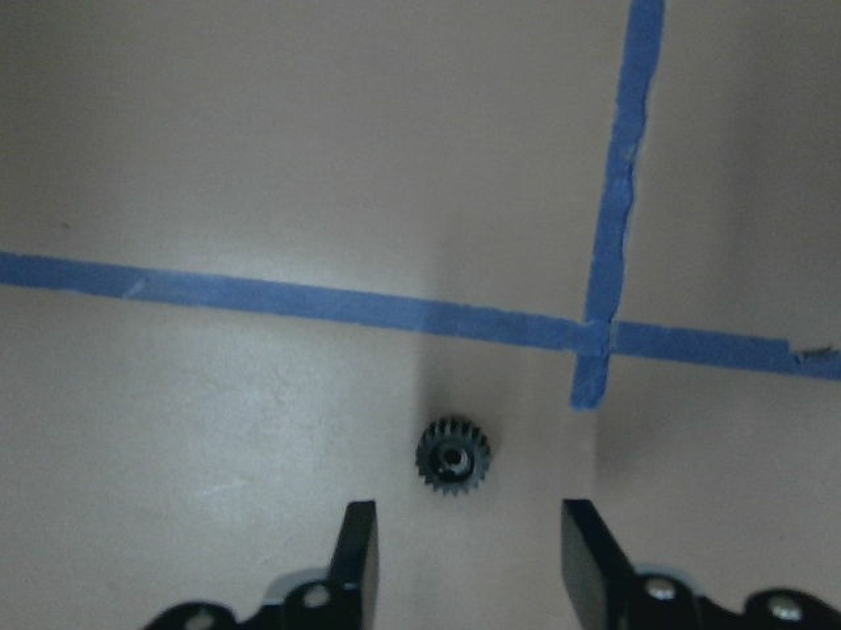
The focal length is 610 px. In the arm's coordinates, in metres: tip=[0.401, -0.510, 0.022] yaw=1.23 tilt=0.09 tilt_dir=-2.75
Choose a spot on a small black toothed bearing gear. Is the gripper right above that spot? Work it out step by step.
Small black toothed bearing gear: pixel (452, 457)
Going straight down, the gripper lands at: (467, 498)
Error right in the picture ≈ -0.004 m
Error up in the picture ≈ 0.014 m
Picture right, in the arm's axes = (cos(yaw), sin(yaw)) = (cos(1.23), sin(1.23)) = (0.334, 0.942)
Picture up, in the arm's axes = (-sin(yaw), cos(yaw)) = (-0.942, 0.334)
Move = error right * picture right + error up * picture up = -0.004 * (0.334, 0.942) + 0.014 * (-0.942, 0.334) = (-0.015, 0.001) m
Target = tip + move = (0.401, -0.510) + (-0.015, 0.001) = (0.386, -0.509) m
Length of the move = sqrt((-0.015)^2 + 0.001^2) = 0.015 m
Lined up (within 0.02 m)? 0.015 < 0.02, so yes
